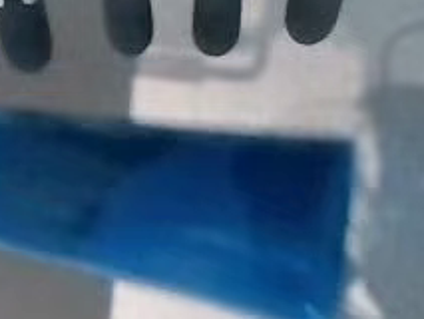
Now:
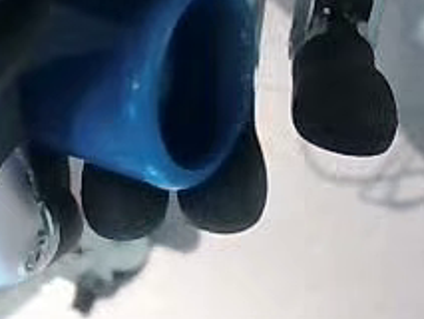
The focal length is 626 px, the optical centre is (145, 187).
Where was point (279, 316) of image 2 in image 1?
out of view
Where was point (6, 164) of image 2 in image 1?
on the gripper
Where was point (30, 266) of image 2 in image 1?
on the gripper
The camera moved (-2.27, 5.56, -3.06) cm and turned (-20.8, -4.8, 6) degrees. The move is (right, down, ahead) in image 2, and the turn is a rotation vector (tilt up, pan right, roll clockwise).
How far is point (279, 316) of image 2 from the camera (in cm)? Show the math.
In image 1: out of view, so can't triangulate
Depth ≈ 73.5 cm
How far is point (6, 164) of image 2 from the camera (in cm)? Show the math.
In image 1: it moves with the camera, so can't triangulate
Depth ≈ 7.9 cm
